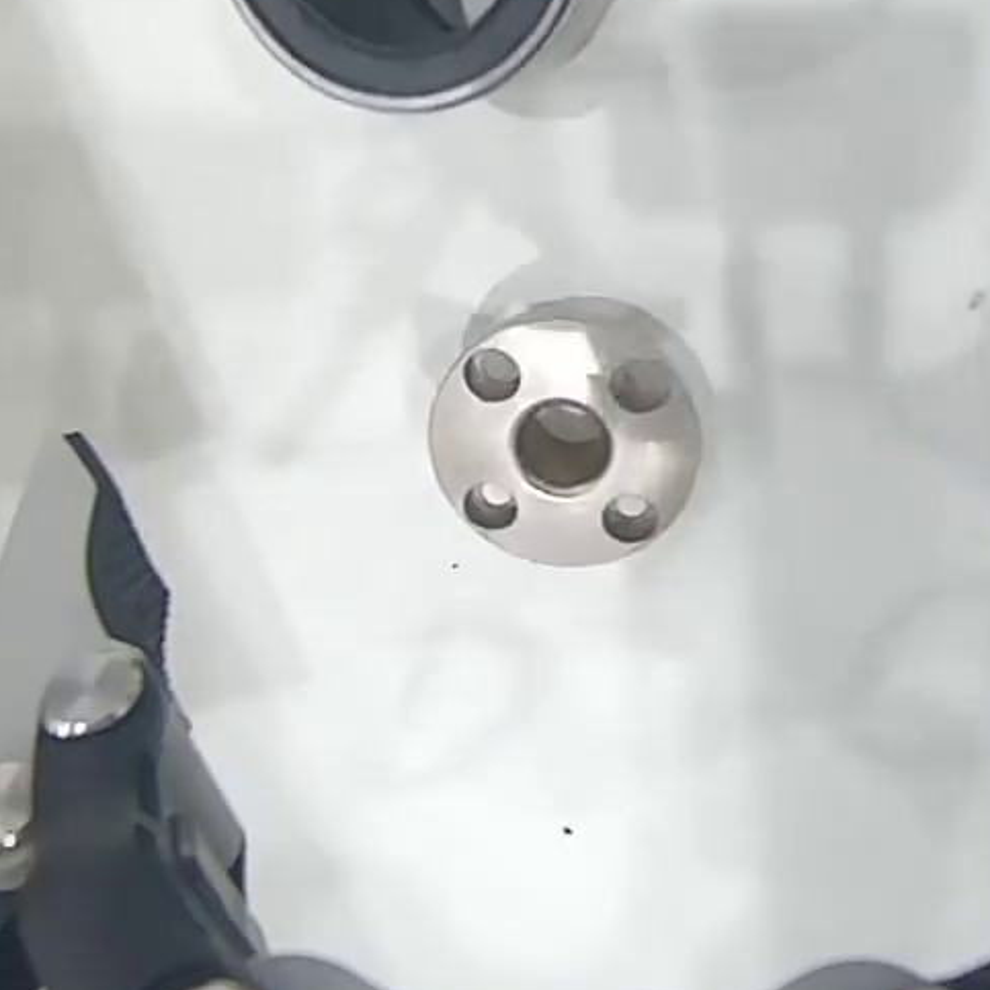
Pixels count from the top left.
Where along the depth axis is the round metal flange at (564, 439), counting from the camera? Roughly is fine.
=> roughly 8 in
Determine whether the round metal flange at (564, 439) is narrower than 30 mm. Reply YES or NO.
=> NO
